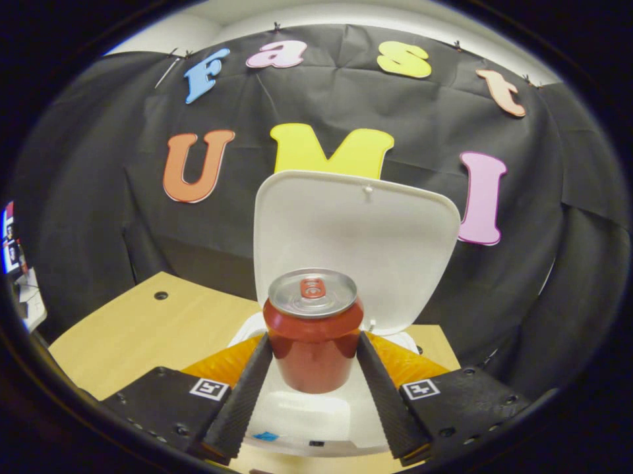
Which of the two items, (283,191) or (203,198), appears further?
(203,198)

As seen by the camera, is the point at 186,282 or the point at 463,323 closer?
the point at 463,323

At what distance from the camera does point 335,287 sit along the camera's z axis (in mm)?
123

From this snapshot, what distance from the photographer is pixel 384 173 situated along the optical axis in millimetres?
536

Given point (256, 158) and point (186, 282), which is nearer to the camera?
point (256, 158)

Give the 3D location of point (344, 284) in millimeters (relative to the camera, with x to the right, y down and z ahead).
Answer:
(17, 33, 126)

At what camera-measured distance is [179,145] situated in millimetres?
606

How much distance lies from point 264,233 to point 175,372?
15.7cm

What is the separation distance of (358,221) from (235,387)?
16.6 cm

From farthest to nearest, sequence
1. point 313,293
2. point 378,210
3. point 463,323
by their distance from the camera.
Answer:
1. point 463,323
2. point 378,210
3. point 313,293

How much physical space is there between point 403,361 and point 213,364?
10.3cm

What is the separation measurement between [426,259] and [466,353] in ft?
2.752

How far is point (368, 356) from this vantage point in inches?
4.01

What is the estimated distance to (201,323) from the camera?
0.518 metres

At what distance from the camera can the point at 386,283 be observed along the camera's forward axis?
20.4cm

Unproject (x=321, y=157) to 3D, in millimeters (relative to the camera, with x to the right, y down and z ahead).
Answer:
(14, -256, 559)

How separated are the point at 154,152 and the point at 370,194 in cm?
93.1

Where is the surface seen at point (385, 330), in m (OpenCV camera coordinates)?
(0.088, 0.135, 0.232)

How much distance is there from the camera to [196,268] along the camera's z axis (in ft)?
2.337

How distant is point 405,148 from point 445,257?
464mm

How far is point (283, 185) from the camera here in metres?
0.176

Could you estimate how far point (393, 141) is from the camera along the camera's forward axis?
507mm

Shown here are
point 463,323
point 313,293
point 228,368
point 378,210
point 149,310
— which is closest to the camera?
point 228,368
